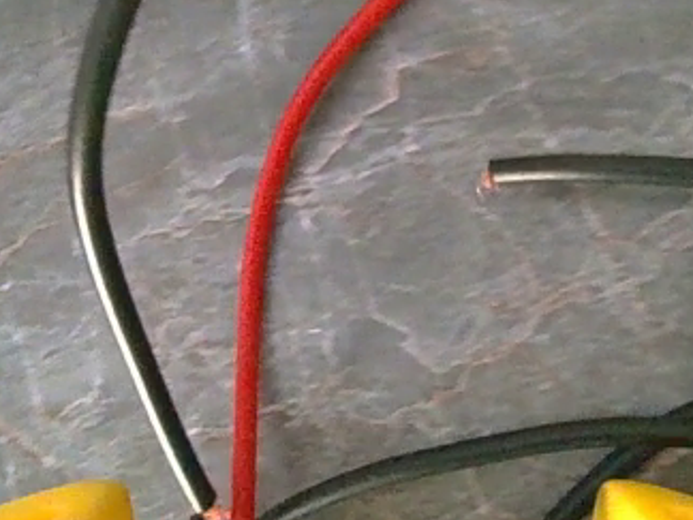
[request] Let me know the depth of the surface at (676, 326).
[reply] 9.7 centimetres
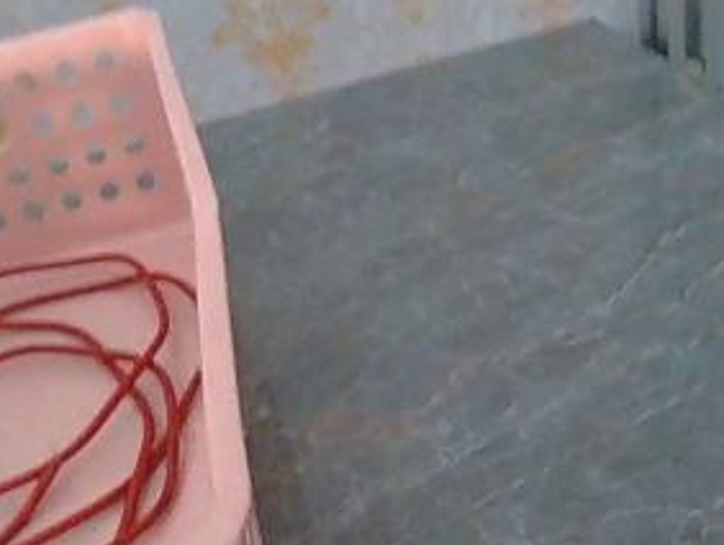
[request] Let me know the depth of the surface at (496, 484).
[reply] 24.9 centimetres
